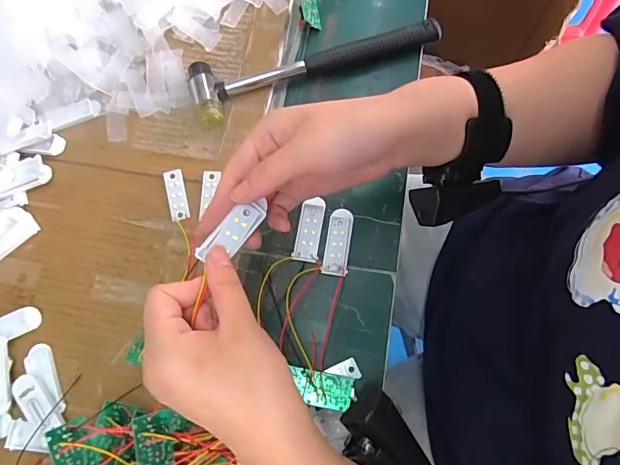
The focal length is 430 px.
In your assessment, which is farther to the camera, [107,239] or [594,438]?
[107,239]

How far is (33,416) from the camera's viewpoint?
0.33m

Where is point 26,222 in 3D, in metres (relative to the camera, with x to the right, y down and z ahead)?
(-0.248, -0.008, 0.372)

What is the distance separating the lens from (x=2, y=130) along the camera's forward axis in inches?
15.18

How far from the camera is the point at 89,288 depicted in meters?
0.36

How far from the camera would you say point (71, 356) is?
349mm

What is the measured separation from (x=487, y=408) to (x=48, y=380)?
1.179ft

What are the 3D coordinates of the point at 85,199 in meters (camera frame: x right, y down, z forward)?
(-0.202, -0.030, 0.384)

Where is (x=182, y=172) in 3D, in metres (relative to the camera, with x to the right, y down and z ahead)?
(-0.116, -0.054, 0.386)

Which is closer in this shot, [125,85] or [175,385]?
[175,385]

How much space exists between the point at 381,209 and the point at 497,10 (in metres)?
0.75

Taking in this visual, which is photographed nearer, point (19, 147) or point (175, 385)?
point (175, 385)

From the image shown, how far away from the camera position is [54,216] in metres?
0.38

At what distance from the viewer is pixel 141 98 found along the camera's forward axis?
1.308 ft

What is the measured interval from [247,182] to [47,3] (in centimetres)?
29.7

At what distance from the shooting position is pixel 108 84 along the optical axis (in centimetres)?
40.3

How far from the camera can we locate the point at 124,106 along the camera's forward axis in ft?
1.30

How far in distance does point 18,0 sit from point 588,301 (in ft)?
1.64

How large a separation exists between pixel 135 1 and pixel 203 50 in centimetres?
7.6

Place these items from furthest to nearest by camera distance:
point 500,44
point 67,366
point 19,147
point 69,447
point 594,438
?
point 500,44
point 19,147
point 67,366
point 69,447
point 594,438

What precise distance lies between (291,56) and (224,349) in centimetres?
30.5

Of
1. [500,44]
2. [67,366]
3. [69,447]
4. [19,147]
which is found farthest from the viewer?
[500,44]

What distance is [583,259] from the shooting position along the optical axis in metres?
0.23
